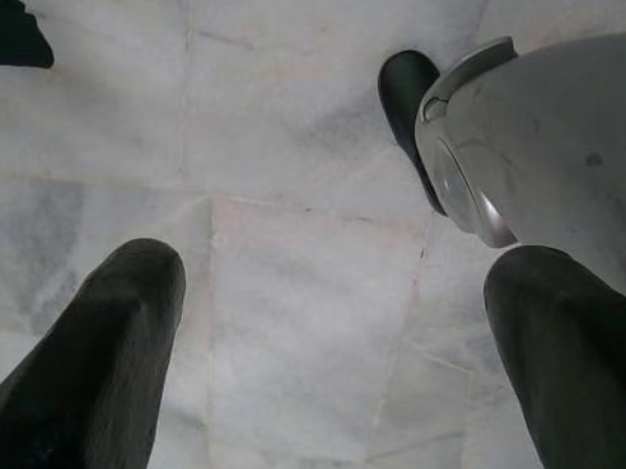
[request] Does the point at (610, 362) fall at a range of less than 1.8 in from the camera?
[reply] No.
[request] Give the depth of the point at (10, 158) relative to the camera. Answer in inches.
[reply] The distance between the lens and the point at (10, 158) is 24.6 in.
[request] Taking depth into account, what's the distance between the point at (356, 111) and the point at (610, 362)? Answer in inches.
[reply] The straight-line distance between the point at (356, 111) and the point at (610, 362) is 20.6 in.
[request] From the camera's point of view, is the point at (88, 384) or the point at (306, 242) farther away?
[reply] Comparing the point at (306, 242) with the point at (88, 384), the object at greater depth is the point at (306, 242).
